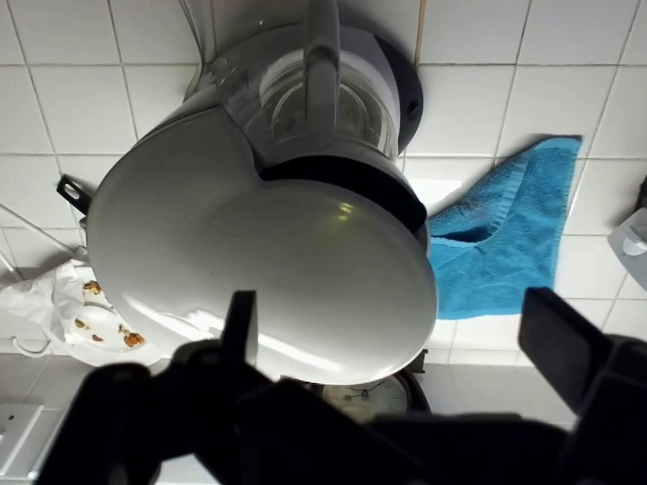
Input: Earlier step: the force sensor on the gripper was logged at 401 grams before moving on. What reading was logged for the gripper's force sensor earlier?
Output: 401 grams
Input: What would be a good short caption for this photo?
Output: Kitchen appliance on white tiles
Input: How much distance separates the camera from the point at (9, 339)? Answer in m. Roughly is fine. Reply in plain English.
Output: The point at (9, 339) sits 0.80 m from the camera.
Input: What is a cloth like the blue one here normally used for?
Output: It is normally used for wiping surfaces or drying things.
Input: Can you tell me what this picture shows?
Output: A gripper's dark fingers are in front of a pale coffee maker on white tiles, with a blue cloth on one side and a crumpled white wrapping holding brown bits on the other.
